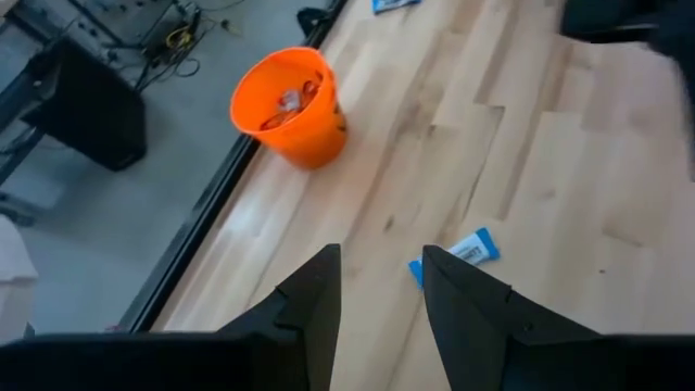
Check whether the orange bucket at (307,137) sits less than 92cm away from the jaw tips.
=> yes
